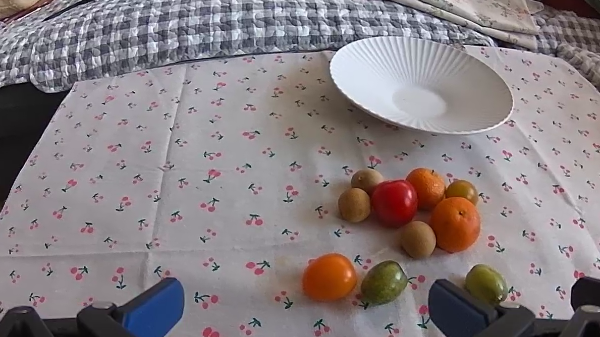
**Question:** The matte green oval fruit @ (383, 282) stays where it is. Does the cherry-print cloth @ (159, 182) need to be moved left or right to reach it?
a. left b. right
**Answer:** b. right

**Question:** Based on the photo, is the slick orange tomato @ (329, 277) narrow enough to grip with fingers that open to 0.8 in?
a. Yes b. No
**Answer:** b. No

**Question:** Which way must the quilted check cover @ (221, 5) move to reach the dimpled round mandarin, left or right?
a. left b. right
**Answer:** b. right

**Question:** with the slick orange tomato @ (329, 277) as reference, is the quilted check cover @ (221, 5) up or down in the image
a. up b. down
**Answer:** a. up

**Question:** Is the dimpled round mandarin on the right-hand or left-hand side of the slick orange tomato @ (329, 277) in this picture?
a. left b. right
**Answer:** b. right

